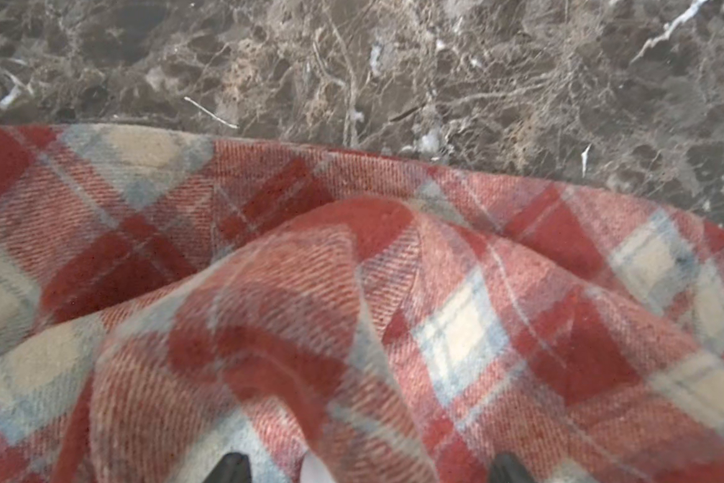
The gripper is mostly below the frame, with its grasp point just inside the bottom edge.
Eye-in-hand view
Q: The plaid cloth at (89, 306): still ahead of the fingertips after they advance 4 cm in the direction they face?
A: yes
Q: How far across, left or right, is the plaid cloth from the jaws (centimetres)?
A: 11.4 cm left
